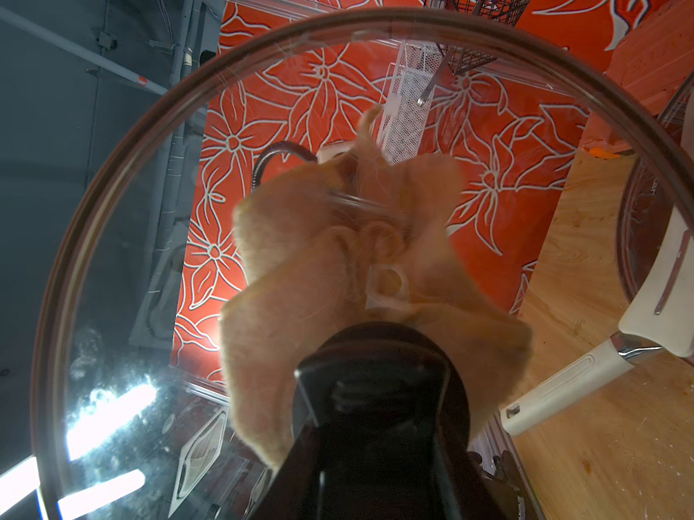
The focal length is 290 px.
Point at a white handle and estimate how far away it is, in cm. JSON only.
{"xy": [601, 365], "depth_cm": 29.6}
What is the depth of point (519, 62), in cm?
11.6
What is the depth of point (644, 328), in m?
0.20
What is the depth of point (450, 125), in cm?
73.4
